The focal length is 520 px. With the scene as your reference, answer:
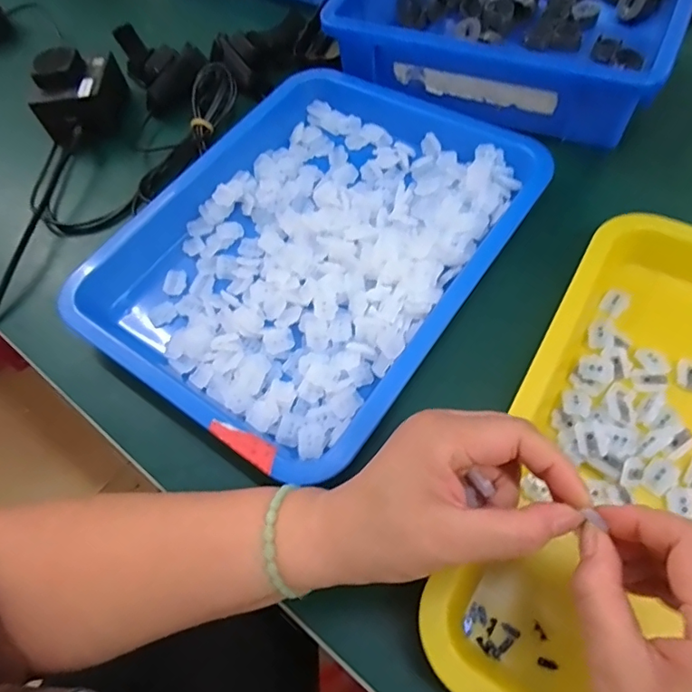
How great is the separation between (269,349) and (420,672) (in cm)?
22.0

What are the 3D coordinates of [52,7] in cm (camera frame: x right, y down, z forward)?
(-40.8, -47.1, 72.1)

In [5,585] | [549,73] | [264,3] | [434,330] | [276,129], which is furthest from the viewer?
[264,3]

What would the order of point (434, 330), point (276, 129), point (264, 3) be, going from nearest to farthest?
point (434, 330), point (276, 129), point (264, 3)

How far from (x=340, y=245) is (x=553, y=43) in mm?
322

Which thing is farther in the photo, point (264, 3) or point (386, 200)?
point (264, 3)

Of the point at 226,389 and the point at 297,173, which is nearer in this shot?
the point at 226,389

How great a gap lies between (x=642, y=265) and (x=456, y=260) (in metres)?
0.13

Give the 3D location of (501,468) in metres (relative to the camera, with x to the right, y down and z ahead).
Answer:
(0.079, 0.062, 0.263)

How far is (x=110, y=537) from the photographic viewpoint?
0.883 feet

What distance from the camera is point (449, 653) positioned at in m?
0.26

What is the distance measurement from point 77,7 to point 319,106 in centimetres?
50.3

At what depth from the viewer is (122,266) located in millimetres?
414

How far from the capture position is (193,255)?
428 mm

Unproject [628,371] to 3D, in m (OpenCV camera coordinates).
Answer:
(0.187, 0.017, 0.344)

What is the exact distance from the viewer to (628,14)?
0.52 m

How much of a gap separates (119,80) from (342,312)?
367mm

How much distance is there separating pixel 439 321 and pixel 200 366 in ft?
0.56

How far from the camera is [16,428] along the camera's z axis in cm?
131.6

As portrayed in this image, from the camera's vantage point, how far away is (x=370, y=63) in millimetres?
474

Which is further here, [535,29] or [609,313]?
[535,29]

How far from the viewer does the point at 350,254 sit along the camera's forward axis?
0.40 meters

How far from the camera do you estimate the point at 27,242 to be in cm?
44.8
